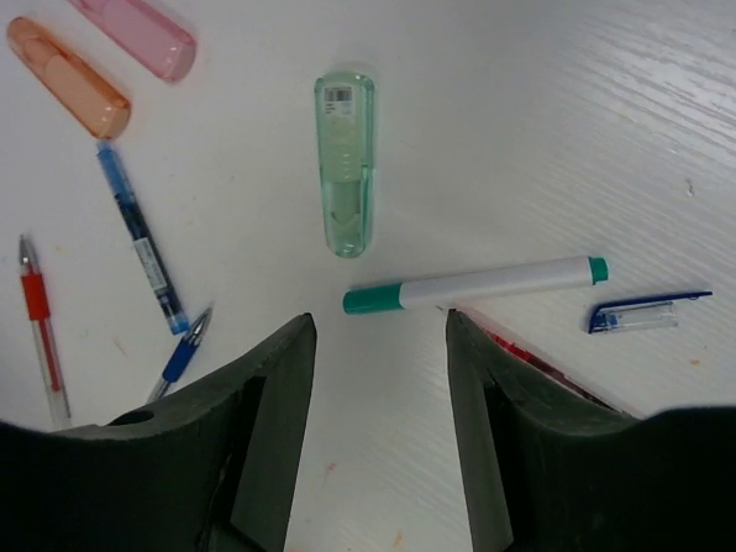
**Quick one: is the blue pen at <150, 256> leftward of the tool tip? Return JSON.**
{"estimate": true}

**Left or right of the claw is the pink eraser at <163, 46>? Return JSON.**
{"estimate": "left"}

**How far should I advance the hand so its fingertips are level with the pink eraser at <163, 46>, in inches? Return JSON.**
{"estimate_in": 5.9}

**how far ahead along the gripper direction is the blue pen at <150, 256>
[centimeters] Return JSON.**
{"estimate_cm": 9.3}

